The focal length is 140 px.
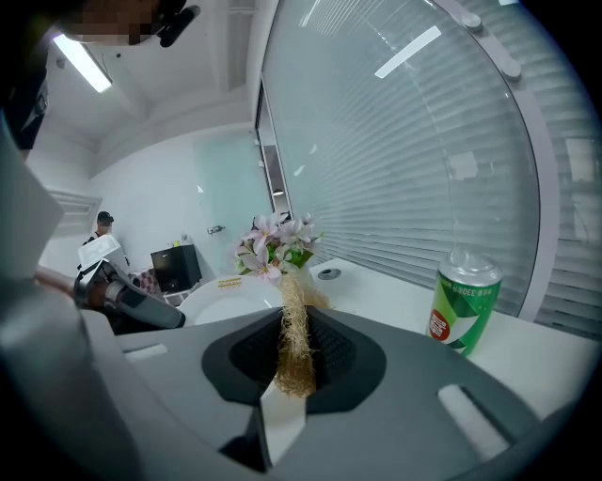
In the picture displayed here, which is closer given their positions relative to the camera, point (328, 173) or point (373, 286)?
point (373, 286)

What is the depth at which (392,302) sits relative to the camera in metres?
0.221

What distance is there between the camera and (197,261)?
5.409ft

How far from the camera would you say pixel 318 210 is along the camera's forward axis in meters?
0.672

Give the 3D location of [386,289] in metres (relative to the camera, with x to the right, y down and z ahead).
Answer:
(0.182, 0.115, 0.262)

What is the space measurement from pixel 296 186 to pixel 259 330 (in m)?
0.855

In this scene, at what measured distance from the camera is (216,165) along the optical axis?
163.5cm

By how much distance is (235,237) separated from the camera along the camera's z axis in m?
1.811

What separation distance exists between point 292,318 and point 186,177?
225.0 centimetres

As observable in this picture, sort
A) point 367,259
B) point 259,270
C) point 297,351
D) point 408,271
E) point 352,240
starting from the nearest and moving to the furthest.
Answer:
point 297,351
point 259,270
point 408,271
point 367,259
point 352,240

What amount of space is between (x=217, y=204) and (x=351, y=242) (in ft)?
5.925

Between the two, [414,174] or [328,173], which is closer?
[414,174]

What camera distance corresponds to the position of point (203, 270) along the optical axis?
66.85 inches

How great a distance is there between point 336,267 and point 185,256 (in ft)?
5.660

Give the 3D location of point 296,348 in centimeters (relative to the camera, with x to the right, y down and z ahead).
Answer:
(-0.2, 7.4, 7.9)

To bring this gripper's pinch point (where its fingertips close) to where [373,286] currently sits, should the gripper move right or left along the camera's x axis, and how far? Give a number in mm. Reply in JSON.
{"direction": "right", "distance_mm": 174}

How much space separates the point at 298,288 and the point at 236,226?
6.245ft

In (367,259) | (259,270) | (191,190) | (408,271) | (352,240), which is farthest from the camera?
(191,190)

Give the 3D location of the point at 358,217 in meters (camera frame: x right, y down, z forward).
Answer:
(0.186, -0.059, 0.427)

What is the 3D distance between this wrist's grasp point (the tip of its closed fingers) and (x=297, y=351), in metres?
0.038

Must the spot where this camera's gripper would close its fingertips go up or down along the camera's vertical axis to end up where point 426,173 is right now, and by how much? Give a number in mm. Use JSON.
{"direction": "up", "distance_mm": 174}

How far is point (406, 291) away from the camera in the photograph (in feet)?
0.762

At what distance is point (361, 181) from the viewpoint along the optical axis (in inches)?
14.81

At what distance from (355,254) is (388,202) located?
228 millimetres

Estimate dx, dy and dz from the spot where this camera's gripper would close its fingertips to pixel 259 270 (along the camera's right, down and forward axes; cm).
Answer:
(-5.7, 0.0, 10.6)

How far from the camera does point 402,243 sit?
0.300 metres

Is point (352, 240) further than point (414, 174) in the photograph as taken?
Yes
